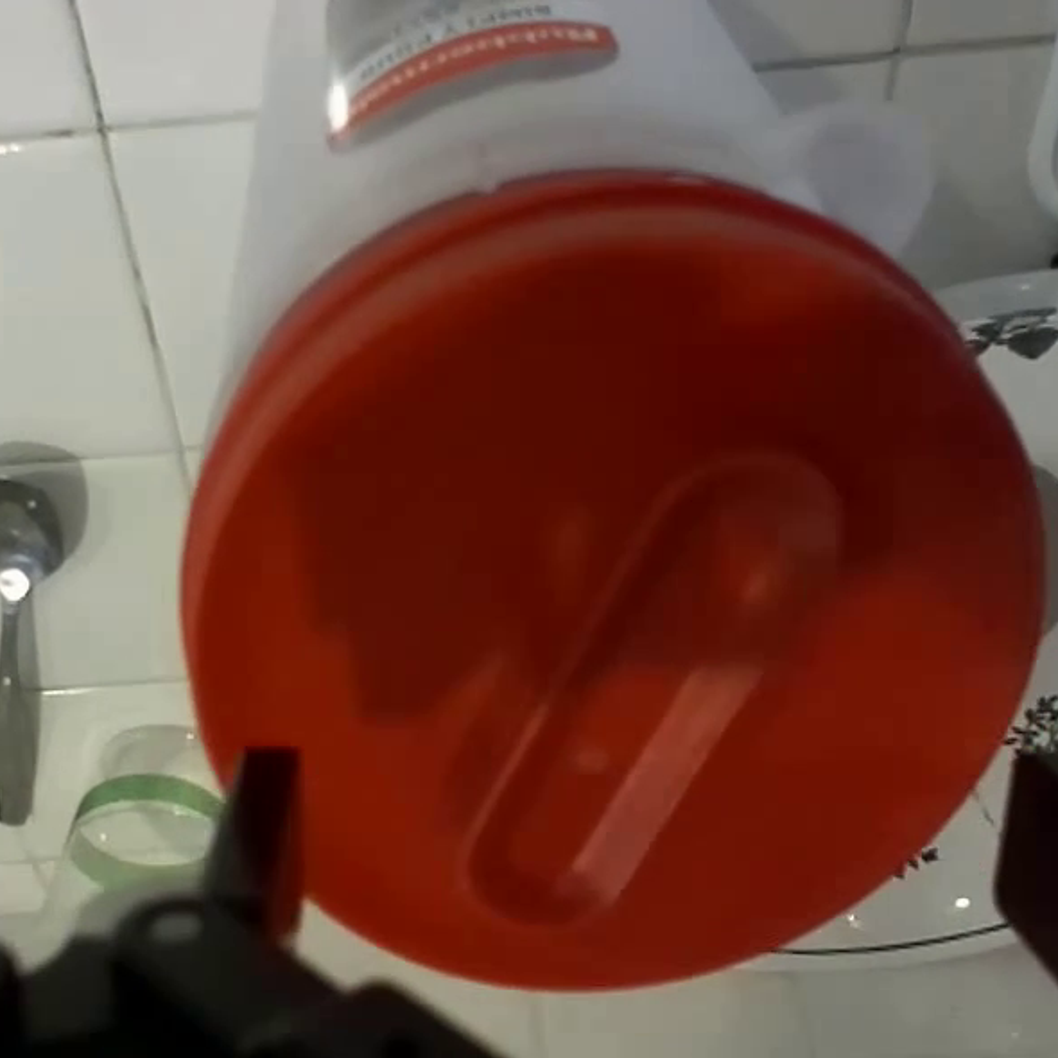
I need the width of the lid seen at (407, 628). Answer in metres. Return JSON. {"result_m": 0.112}
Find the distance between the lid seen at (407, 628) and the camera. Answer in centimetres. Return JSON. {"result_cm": 17.0}
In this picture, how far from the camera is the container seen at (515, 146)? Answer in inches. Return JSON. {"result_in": 6.9}
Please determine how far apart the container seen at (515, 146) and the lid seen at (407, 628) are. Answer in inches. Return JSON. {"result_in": 2.6}
